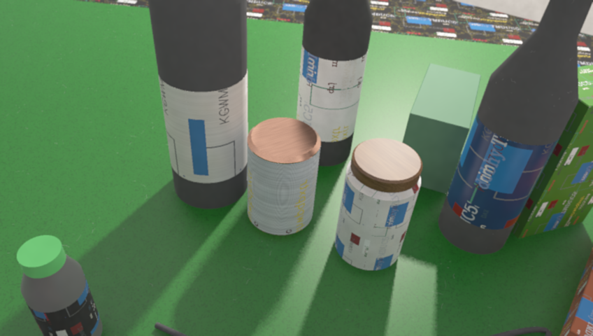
| the box near (441, 122) ↔ the bottle near (56, 290) distance | 0.410 metres |
| 3D distance between the can near (282, 175) and the jar near (377, 202) | 0.096 metres |
| depth to the jar near (377, 202) | 0.429 metres |
| proximity winner the bottle near (56, 290) vs the box near (441, 122) | The bottle |
| the spot at pixel (419, 181) depth from viewpoint | 0.445 metres |
| farther one between the spot at pixel (339, 12) and the spot at pixel (440, 196) | The spot at pixel (440, 196) |
| proximity winner the can near (282, 175) vs the spot at pixel (396, 128) | The can near (282, 175) |
